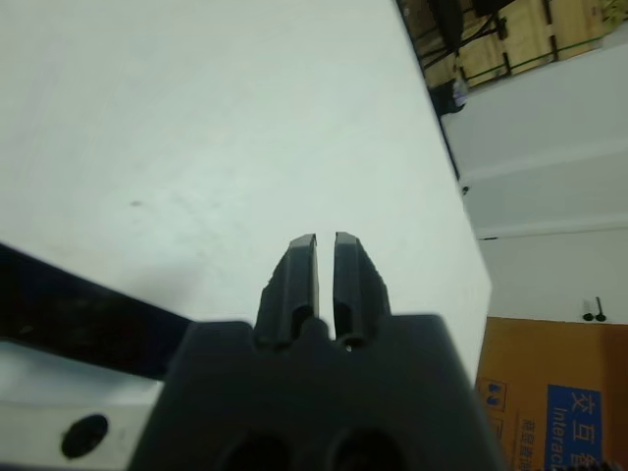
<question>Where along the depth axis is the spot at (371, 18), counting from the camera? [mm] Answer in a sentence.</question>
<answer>The distance between the camera and the spot at (371, 18) comes out to 326 mm.</answer>
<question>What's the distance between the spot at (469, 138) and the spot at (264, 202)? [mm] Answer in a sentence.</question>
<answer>Measured in 3D, the distance from the spot at (469, 138) to the spot at (264, 202) is 2517 mm.</answer>
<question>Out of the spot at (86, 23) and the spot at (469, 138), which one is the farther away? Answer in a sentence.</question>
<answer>From the camera's viewpoint, the farther of the spot at (86, 23) and the spot at (469, 138) is the spot at (469, 138).</answer>
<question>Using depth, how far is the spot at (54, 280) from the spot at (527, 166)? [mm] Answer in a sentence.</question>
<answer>The spot at (54, 280) and the spot at (527, 166) are 2677 mm apart.</answer>
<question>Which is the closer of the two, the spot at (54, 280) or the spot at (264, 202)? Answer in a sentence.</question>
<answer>In the depth comparison of the spot at (54, 280) and the spot at (264, 202), the closer one is the spot at (54, 280).</answer>
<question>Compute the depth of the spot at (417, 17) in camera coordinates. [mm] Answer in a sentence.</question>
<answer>The camera sees the spot at (417, 17) at a depth of 1907 mm.</answer>
